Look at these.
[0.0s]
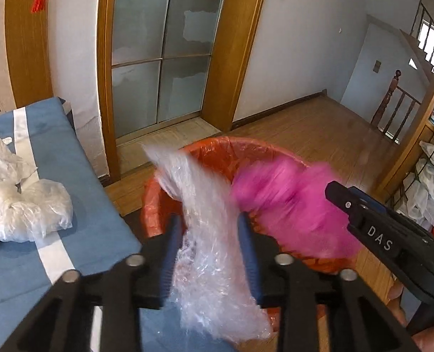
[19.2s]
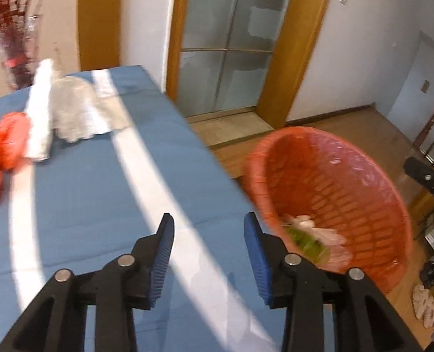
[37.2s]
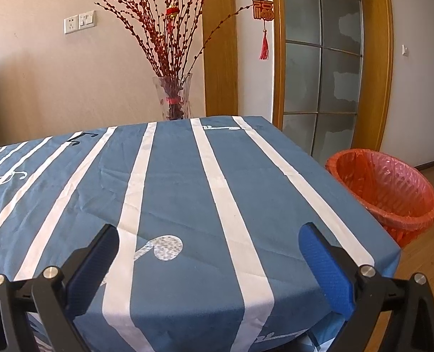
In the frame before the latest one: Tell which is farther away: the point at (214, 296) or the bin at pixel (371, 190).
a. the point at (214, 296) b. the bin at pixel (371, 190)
b
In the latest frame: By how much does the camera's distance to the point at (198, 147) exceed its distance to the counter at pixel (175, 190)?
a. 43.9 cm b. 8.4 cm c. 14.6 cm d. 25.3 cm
c
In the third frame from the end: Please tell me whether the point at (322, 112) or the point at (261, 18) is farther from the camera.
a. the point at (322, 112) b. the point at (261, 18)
a
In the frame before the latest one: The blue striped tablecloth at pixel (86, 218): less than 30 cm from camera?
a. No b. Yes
b
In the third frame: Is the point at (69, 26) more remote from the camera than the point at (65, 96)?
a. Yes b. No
b
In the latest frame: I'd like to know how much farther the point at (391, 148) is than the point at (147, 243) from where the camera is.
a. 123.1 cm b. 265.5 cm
a
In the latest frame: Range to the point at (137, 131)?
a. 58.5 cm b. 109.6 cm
a
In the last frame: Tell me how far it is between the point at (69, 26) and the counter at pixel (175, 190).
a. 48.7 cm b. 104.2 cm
b
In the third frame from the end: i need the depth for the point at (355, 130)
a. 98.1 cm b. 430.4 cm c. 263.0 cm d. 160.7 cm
c
